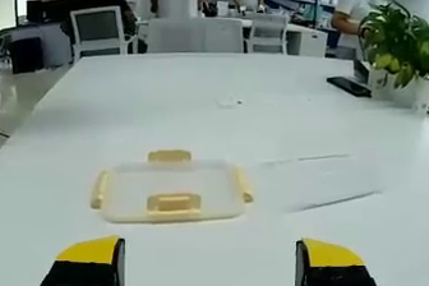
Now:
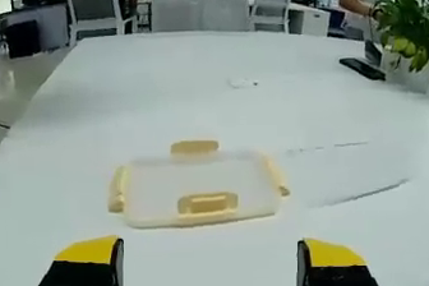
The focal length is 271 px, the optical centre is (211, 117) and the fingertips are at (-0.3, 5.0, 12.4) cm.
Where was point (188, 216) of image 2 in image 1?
[156, 213]
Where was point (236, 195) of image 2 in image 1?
[199, 197]
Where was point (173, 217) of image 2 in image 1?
[144, 214]
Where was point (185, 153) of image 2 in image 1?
[161, 161]
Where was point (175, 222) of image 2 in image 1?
[146, 219]
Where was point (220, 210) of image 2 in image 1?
[185, 209]
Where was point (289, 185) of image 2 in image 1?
[253, 193]
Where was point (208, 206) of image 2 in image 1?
[174, 205]
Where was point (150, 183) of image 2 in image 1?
[128, 186]
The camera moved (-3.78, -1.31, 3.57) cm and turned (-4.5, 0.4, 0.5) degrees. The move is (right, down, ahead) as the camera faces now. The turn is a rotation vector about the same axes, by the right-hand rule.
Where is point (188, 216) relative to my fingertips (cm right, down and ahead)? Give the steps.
Same point in image 1: (156, 213)
Lens distortion: small
Without the rotation = (156, 213) rotated by (4.5, -0.4, -0.5) degrees = (156, 190)
Shift in x = 156 - 188 = -32 px
Pixels from centre = 156 - 211 = -55 px
Depth = (focal length * move right - pixels from centre * move ahead) / shift = (271 * (-3.78) - (-55) * 3.57) / (-32) = (-1024.38 - (-196.35)) / (-32) = -828.03 / (-32) = 25.9 cm
Right of the camera ≈ -2.3 cm
Down from the camera ≈ 9.9 cm
From the fingertips = (right, down, depth) - fingertips = (-2.3, 9.9, 25.9) - (-0.3, 5.0, 12.4) = (-2.0, 4.9, 13.5) cm
Would closing now pinch that exact spot? no
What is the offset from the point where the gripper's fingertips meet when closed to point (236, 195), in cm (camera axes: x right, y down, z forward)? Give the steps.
Same point in image 1: (199, 197)
Lens distortion: small
Without the rotation = (199, 197) rotated by (4.5, -0.4, -0.5) degrees = (198, 174)
Shift in x = 198 - 236 = -38 px
Pixels from centre = 198 - 211 = -13 px
Depth = (focal length * move right - pixels from centre * move ahead) / shift = (271 * (-3.78) - (-13) * 3.57) / (-38) = (-1024.38 - (-46.41)) / (-38) = -977.97 / (-38) = 25.7 cm
Right of the camera ≈ 2.5 cm
Down from the camera ≈ 7.6 cm
From the fingertips = (right, down, depth) - fingertips = (2.5, 7.6, 25.7) - (-0.3, 5.0, 12.4) = (2.8, 2.6, 13.3) cm
Would closing now pinch that exact spot? no
